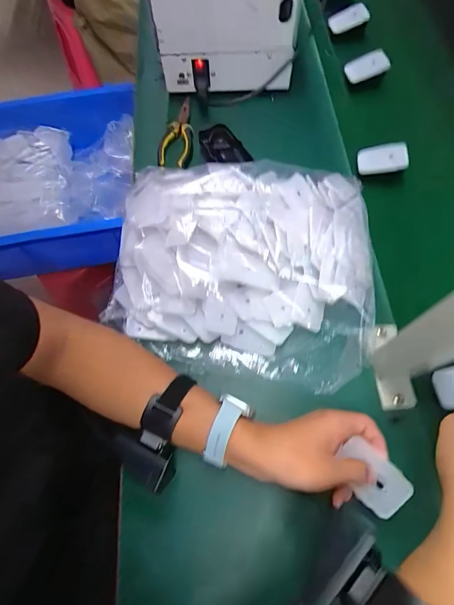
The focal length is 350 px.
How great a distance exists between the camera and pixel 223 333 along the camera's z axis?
1.443ft

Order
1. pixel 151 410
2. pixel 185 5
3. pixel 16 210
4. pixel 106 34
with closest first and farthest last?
1. pixel 151 410
2. pixel 185 5
3. pixel 16 210
4. pixel 106 34

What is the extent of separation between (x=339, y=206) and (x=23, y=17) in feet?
4.814

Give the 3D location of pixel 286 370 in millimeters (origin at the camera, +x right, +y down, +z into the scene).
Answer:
(74, 84, 437)

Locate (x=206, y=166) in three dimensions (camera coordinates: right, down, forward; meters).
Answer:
(-0.029, -0.191, 0.495)

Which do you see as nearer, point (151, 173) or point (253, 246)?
point (253, 246)

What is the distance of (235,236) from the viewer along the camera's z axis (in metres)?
0.431

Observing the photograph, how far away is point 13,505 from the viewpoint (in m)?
0.373

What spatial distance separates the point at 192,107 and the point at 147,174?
208 mm

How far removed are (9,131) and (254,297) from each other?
788 millimetres

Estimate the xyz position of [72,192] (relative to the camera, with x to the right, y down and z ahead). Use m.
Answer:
(-0.327, -0.234, 0.750)

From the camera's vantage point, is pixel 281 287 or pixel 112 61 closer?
pixel 281 287

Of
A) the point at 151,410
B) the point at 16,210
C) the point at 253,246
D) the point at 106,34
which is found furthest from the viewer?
the point at 106,34

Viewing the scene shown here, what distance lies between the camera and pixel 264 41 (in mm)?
551

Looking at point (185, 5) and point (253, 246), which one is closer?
point (253, 246)

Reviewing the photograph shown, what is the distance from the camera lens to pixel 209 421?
0.352m

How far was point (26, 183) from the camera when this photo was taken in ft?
2.463

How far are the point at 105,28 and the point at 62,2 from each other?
0.518 feet

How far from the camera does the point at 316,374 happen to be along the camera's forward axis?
0.434m

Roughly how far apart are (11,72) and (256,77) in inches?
51.76

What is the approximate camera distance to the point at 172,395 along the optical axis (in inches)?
14.27

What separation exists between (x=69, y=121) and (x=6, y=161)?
202mm

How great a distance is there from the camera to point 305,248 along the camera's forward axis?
44.7cm
